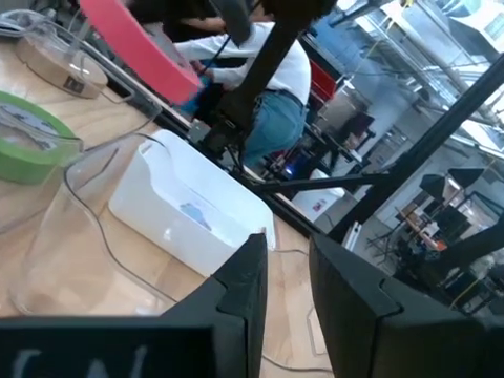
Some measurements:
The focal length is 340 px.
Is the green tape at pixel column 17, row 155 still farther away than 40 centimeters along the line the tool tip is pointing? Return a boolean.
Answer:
false
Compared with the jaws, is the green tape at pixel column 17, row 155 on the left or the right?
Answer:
Left for the green tape at pixel column 17, row 155.
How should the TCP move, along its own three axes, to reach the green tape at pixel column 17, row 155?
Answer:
Move 24.0 centimeters to the left, 2.1 centimeters down and 21.4 centimeters forward.
